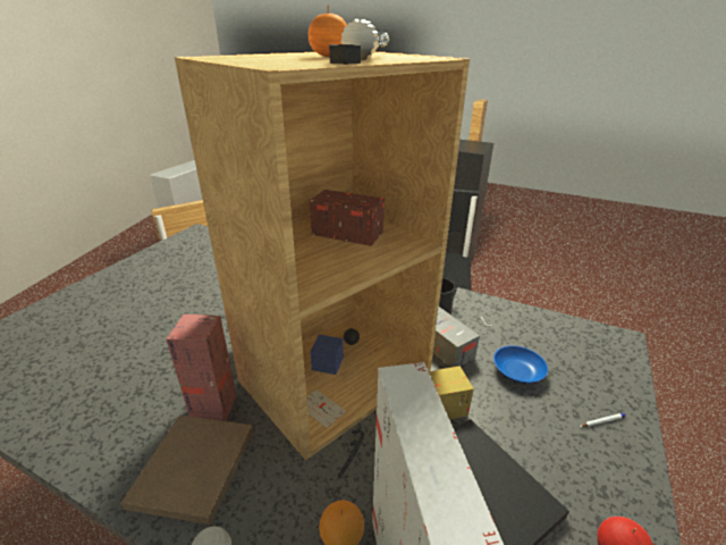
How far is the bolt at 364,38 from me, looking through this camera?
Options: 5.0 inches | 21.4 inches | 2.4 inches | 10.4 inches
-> 21.4 inches
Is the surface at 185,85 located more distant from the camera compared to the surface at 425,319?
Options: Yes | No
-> No
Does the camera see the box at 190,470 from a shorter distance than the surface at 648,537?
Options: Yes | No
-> No
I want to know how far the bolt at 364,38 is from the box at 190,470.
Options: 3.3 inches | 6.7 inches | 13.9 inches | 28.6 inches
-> 28.6 inches
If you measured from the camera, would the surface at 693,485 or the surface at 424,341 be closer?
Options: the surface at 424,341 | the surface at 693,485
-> the surface at 424,341
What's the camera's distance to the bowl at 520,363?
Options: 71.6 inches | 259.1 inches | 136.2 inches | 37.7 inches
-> 37.7 inches
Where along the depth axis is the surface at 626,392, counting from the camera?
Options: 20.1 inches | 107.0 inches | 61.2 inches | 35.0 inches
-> 35.0 inches
